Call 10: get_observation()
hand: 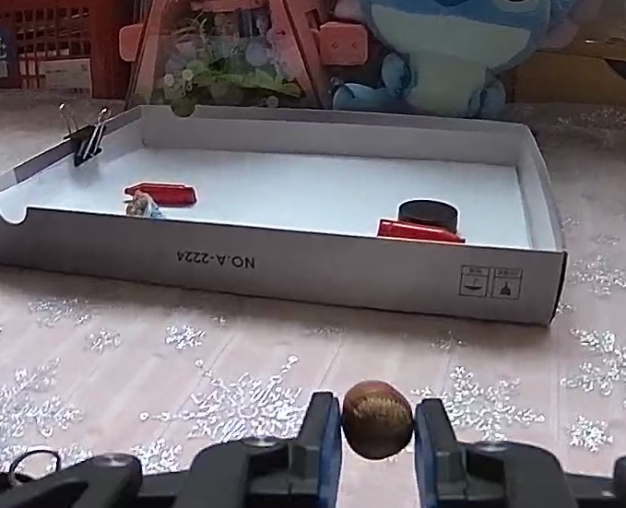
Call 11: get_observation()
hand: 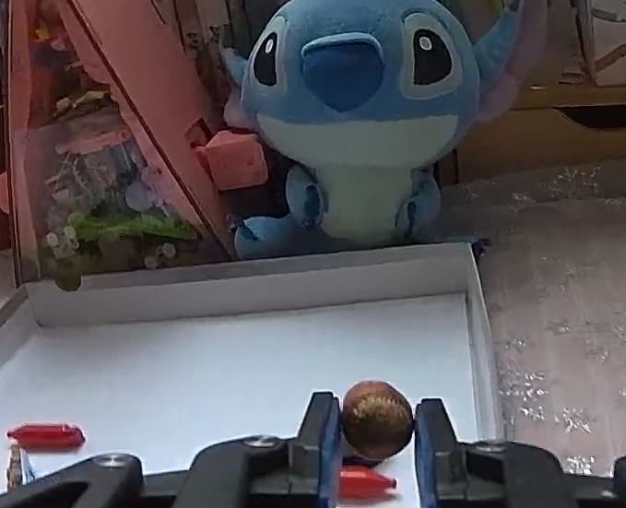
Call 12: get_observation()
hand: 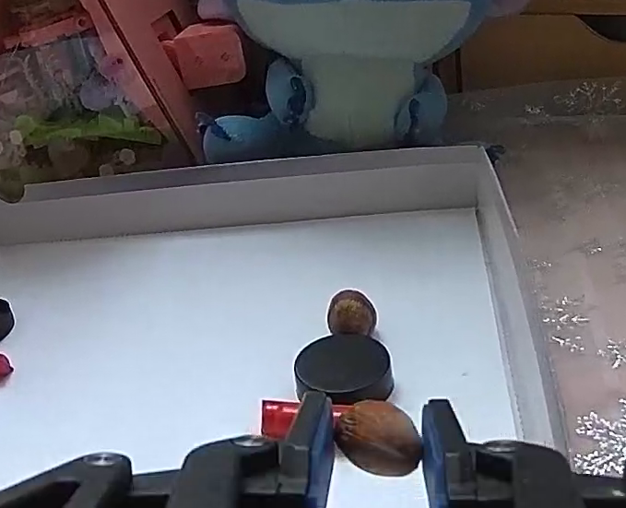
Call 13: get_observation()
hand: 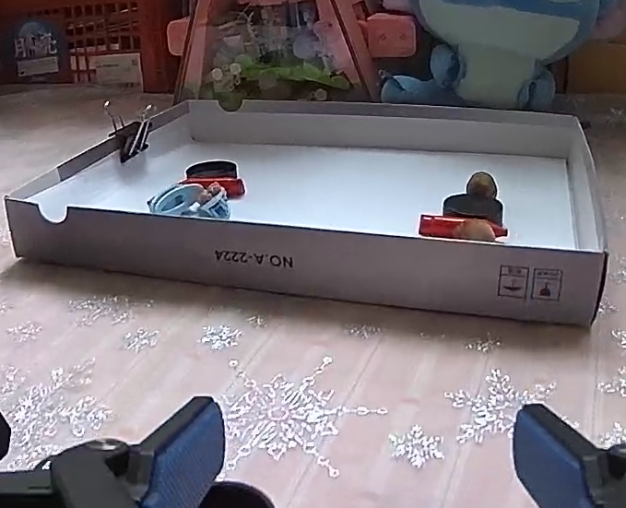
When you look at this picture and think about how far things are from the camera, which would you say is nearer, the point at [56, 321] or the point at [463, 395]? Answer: Between the point at [463, 395] and the point at [56, 321], the nearer to the camera turns out to be the point at [463, 395].
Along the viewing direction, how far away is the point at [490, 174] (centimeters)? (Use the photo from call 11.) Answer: In camera coordinates, the point at [490, 174] has a depth of 49.6cm.
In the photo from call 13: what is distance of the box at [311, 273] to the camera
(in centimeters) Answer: The camera is separated from the box at [311, 273] by 30.5cm.
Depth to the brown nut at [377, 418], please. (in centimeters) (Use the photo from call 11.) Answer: The distance between the lens and the brown nut at [377, 418] is 12.4cm.
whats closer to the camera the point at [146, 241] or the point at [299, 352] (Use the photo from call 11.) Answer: Depth-wise, of the point at [146, 241] and the point at [299, 352], the nearer is the point at [299, 352].
